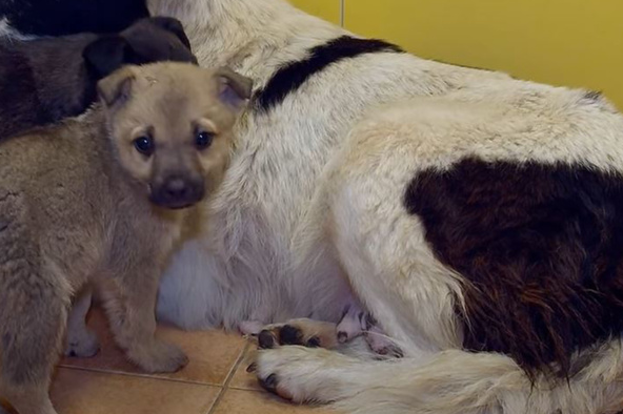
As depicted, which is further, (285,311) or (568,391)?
(285,311)

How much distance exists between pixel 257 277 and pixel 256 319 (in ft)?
0.36

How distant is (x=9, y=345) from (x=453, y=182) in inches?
36.7

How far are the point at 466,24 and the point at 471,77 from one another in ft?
1.28

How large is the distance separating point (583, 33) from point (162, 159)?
1250 mm

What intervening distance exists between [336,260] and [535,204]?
0.47 metres

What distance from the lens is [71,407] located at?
2.73 m

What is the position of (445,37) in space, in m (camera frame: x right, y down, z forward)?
(0.34, -0.43, 3.31)

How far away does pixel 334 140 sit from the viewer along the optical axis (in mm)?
2837

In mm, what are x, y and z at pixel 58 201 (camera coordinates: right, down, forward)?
(-481, -11, 2459)

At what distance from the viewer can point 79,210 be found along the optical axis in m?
2.50

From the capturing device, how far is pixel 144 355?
280 cm

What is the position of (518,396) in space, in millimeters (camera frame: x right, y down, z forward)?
(391, 359, 2504)

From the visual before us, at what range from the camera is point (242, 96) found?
8.58 feet

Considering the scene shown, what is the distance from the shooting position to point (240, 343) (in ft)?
9.88

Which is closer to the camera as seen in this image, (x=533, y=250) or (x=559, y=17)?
(x=533, y=250)

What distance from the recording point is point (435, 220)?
2.63 meters

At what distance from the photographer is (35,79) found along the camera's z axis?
8.99 ft

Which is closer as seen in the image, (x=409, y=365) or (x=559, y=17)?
(x=409, y=365)

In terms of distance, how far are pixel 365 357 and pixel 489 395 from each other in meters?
0.36

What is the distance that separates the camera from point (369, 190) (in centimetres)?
268
